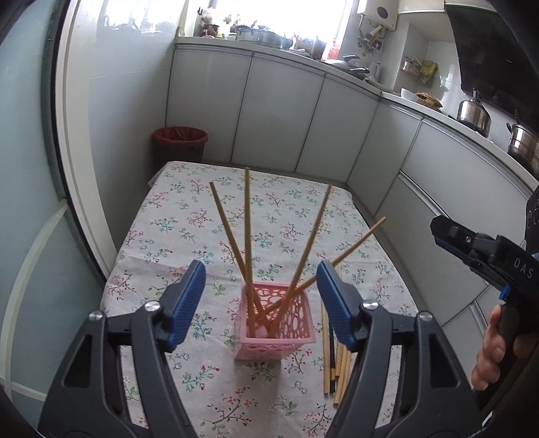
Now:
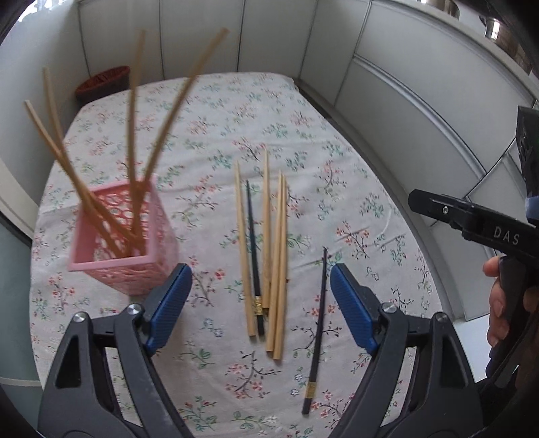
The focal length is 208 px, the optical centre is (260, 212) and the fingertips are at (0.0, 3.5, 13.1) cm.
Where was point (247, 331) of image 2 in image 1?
[323, 390]
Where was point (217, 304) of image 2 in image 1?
[305, 372]
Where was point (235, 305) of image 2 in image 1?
[317, 373]
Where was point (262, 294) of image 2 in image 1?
[335, 367]
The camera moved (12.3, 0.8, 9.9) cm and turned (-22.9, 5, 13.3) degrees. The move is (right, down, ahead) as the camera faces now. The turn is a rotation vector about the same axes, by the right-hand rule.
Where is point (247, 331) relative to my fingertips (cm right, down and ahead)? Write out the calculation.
Same point in image 1: (323, 390)
Lens distortion: too large to triangulate
Estimated depth: about 18.2 cm
Right of the camera: about -1.3 cm
Down from the camera: about 11.9 cm
Offset = (right, down, depth) - fingertips = (-1.3, 11.9, 18.2) - (0.0, 3.5, 13.1) = (-1.3, 8.4, 5.1) cm
Is that point where the fingertips would close? no
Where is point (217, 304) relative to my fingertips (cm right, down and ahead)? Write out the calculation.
Same point in image 1: (305, 372)
Lens distortion: too large to triangulate
Estimated depth: about 19.4 cm
Right of the camera: about -4.4 cm
Down from the camera: about 9.4 cm
Offset = (right, down, depth) - fingertips = (-4.4, 9.4, 19.4) - (0.0, 3.5, 13.1) = (-4.4, 5.9, 6.3) cm
Is that point where the fingertips would close? no
